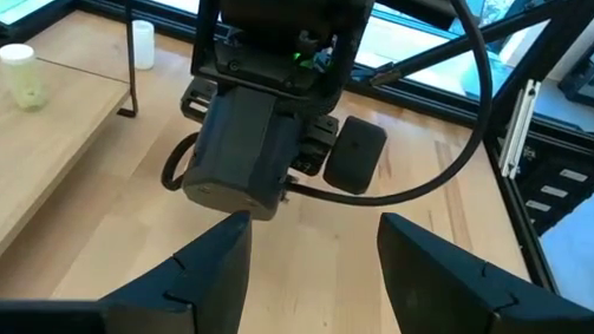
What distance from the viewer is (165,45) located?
609mm

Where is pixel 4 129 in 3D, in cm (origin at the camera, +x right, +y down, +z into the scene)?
(-27.6, -3.6, 34.6)

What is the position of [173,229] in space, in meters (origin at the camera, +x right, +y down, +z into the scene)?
(-0.123, 0.062, 0.374)

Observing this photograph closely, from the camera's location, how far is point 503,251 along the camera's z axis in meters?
0.476

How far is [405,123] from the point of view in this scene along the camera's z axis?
2.053 feet

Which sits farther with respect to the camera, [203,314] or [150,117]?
[150,117]

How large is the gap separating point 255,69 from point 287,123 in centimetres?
3.4

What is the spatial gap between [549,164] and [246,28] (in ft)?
2.333

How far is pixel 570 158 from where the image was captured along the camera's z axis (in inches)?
27.51

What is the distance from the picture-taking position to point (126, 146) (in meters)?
0.433

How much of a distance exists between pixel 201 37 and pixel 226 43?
13mm

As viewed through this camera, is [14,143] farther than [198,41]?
Yes

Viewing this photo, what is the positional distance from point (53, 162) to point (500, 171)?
0.592 m

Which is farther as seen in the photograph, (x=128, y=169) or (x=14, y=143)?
(x=128, y=169)

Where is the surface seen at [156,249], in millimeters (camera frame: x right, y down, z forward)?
(-132, 78, 354)

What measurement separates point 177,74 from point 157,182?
0.713 ft

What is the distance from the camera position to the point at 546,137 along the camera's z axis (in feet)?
2.316

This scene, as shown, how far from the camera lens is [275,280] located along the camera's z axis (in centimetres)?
36.5

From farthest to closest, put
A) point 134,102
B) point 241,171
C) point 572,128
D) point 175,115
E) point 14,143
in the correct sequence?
point 572,128 → point 175,115 → point 134,102 → point 14,143 → point 241,171

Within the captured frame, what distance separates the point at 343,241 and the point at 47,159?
30.2cm

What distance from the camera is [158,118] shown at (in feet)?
1.580

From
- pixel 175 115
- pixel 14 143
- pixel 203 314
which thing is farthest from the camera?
pixel 175 115

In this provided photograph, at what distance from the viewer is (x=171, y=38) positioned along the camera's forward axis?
635 mm
